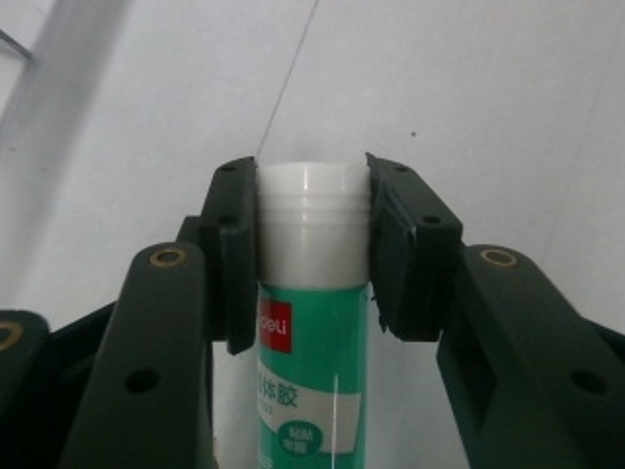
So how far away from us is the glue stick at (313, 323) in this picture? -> 84mm.
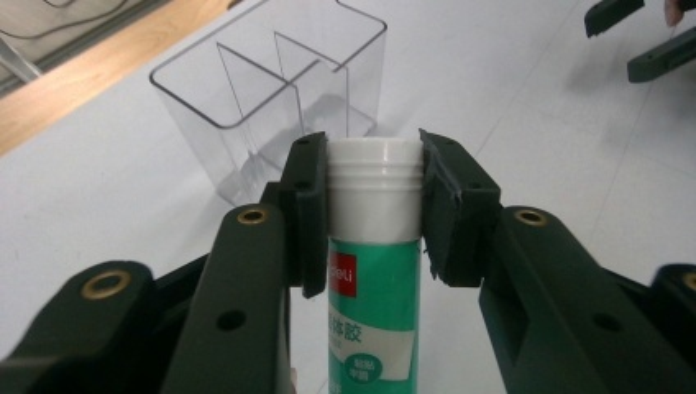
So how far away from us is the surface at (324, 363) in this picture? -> 199mm.
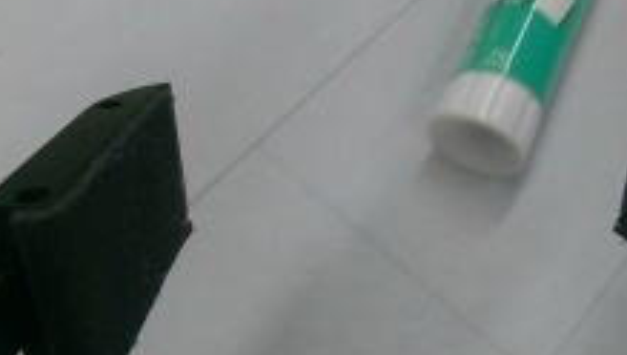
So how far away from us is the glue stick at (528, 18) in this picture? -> 150mm.
